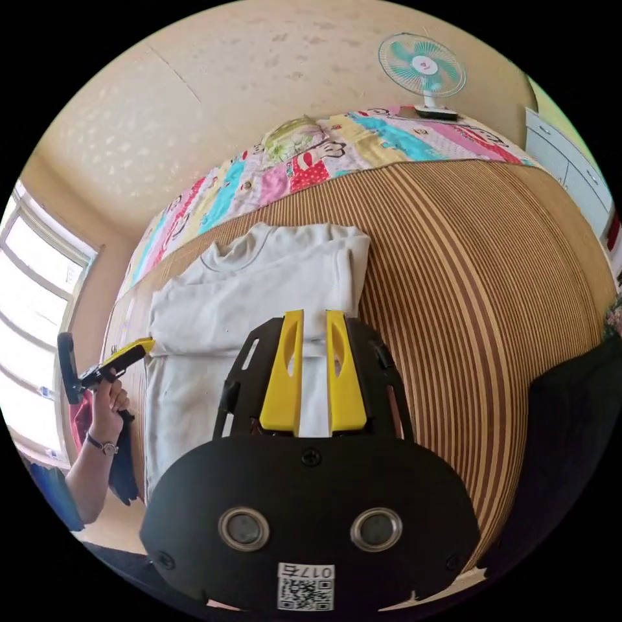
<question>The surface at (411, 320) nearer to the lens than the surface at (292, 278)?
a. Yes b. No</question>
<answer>a</answer>
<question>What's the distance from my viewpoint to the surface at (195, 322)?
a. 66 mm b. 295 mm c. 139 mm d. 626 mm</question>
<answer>b</answer>
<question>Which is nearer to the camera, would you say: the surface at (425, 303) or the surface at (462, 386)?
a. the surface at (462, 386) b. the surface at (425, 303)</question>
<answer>a</answer>
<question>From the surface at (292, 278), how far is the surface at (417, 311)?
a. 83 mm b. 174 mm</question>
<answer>b</answer>
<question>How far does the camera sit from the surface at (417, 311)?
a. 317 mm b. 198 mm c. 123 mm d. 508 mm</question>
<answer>b</answer>
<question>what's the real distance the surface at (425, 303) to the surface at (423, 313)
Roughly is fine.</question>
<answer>14 mm</answer>
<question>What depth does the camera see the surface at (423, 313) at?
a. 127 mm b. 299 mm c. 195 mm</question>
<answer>c</answer>
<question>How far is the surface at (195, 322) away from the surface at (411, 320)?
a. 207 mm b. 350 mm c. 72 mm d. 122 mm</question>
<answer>b</answer>
